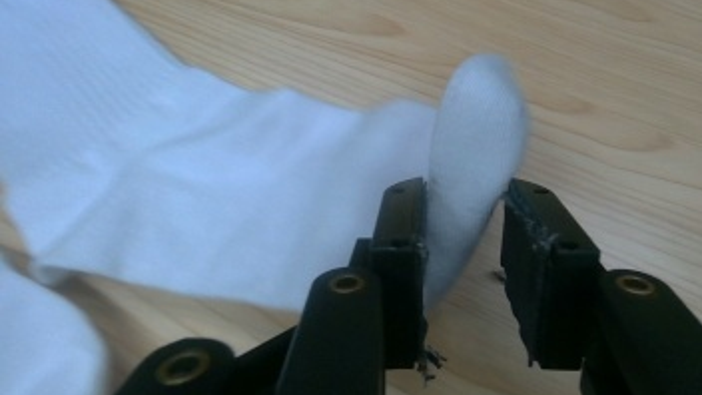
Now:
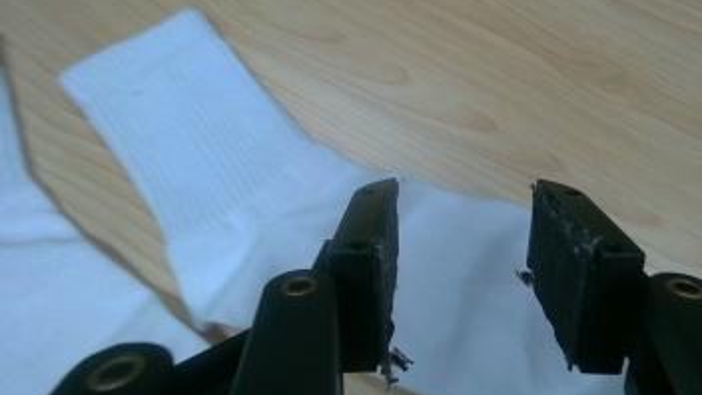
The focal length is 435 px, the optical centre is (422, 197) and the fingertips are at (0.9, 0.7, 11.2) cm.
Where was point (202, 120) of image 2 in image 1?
[51, 54]
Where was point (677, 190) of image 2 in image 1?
[608, 74]
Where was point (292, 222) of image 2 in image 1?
[162, 156]
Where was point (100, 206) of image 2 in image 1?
out of view
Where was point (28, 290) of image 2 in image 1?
out of view
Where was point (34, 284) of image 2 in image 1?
out of view
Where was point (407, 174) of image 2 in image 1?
[302, 90]
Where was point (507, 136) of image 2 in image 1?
[414, 38]
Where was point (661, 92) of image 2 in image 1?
out of view
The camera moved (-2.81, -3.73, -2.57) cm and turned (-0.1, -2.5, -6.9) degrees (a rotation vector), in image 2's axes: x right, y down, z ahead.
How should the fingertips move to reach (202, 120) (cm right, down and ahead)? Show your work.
Match in image 1: (51, 54)
Lens distortion: small
With the camera's turn undone = (51, 54) rotated by (0.1, 2.5, 6.9) degrees = (101, 17)
Parallax in y = 17 − 120 = -103 px
Pixels from centre = 17 − 197 = -180 px
Depth = (focal length × move down − pixels from centre × move ahead) ÷ parallax = (435 × (-3.73) − (-180) × (-2.57)) ÷ (-103) = (-1622.55 − 462.6) ÷ (-103) = -2085.15 ÷ (-103) = 20.2 cm
Right of the camera = (x − centre x) × depth ÷ focal length = (202 − 422) × 20.2 ÷ 435 = -10.2 cm
Down from the camera = (y − centre y) × depth ÷ focal length = (120 − 197) × 20.2 ÷ 435 = -3.6 cm
Offset = (right, down, depth) − fingertips = (-10.2, -3.6, 20.2) − (0.9, 0.7, 11.2) = (-11.1, -4.3, 9.0) cm
Between the fingers? no
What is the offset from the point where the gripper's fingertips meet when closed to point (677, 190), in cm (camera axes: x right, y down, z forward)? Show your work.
Match in image 1: (608, 74)
Lens distortion: small
With the camera's turn undone = (608, 74) rotated by (0.1, 2.5, 6.9) degrees = (645, 96)
Parallax in y = 96 − 190 = -94 px
Pixels from centre = 96 − 197 = -101 px
Depth = (focal length × move down − pixels from centre × move ahead) ÷ parallax = (435 × (-3.73) − (-101) × (-2.57)) ÷ (-94) = (-1622.55 − 259.57) ÷ (-94) = -1882.12 ÷ (-94) = 20.0 cm
Right of the camera = (x − centre x) × depth ÷ focal length = (677 − 422) × 20.0 ÷ 435 = 11.7 cm
Down from the camera = (y − centre y) × depth ÷ focal length = (190 − 197) × 20.0 ÷ 435 = -0.3 cm
Offset = (right, down, depth) − fingertips = (11.7, -0.3, 20.0) − (0.9, 0.7, 11.2) = (10.8, -1.0, 8.8) cm
Between the fingers? no
